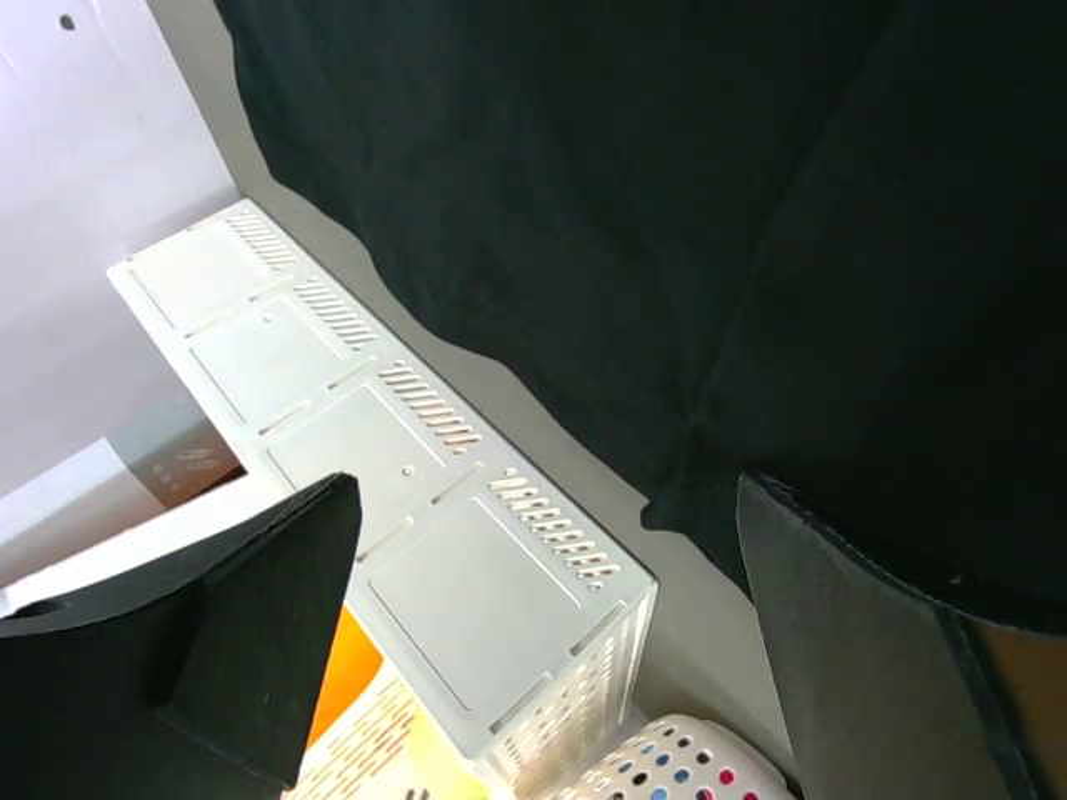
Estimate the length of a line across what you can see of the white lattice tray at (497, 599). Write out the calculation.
True size ≈ 38.7 cm
Opposite edges: (212, 217), (609, 735)
Size in pixels = √((609 − 212)² + (735 − 217)²) = 653 px
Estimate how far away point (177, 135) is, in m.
0.36
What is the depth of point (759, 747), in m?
0.26
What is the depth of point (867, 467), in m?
0.11
